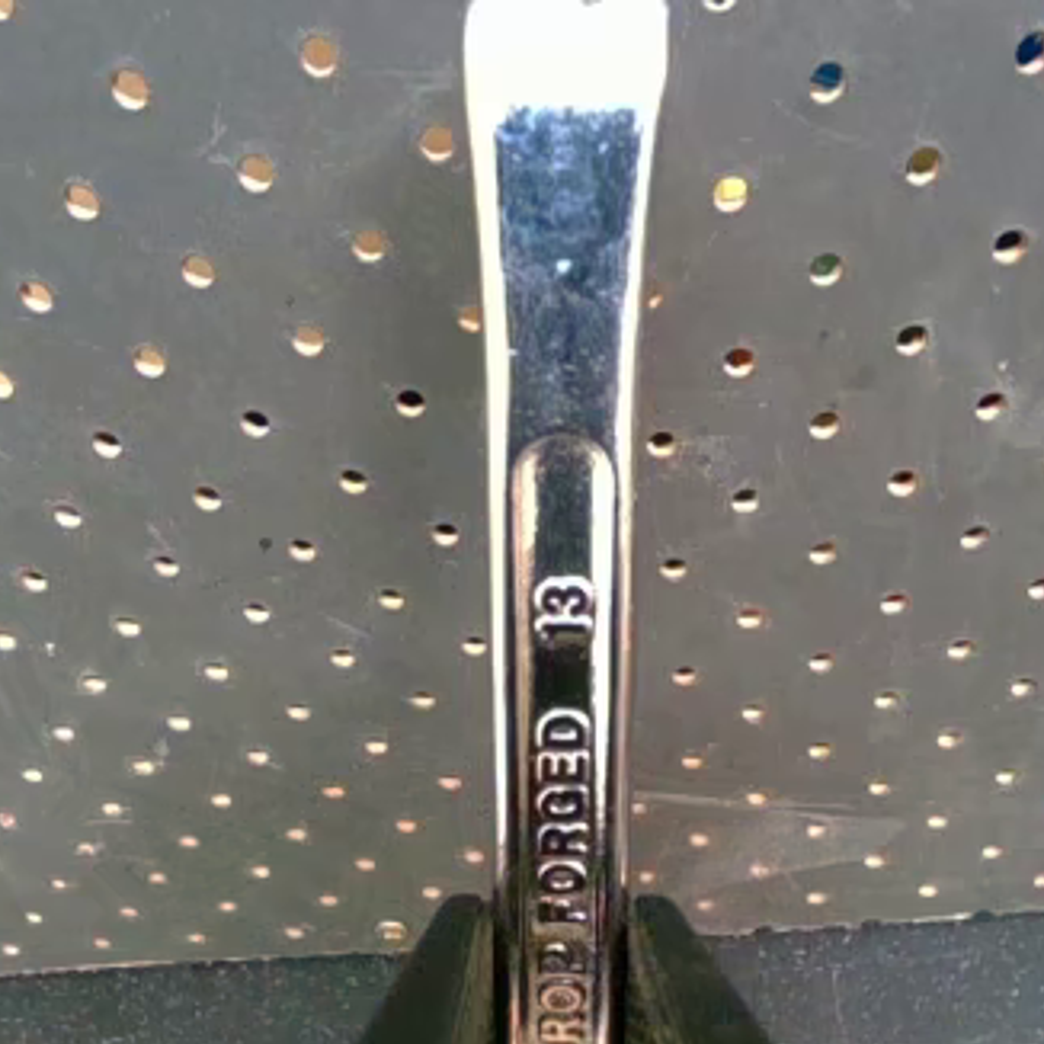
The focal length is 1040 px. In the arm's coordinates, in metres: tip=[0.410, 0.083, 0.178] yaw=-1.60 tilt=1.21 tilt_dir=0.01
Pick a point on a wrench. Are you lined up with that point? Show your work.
Wrench: at (555, 481)
Where the gripper would land if lowered vertically: (535, 963)
Offset right in the image: about 0.005 m
Offset up in the image: about 0.019 m
Image right, in the arm's axes = (cos(yaw), sin(yaw)) = (cos(-1.60), sin(-1.60)) = (-0.029, -1.000)
Image up, in the arm's axes = (-sin(yaw), cos(yaw)) = (1.000, -0.029)
Move = offset right * image right + offset up * image up = 0.005 * (-0.029, -1.000) + 0.019 * (1.000, -0.029) = (0.019, -0.006) m
Target = tip + move = (0.410, 0.083) + (0.019, -0.006) = (0.429, 0.077) m
Distance to move = sqrt(0.019^2 + (-0.006)^2) = 0.01992 m
Lined up (within 0.02 m)? 0.01992 < 0.02, so yes
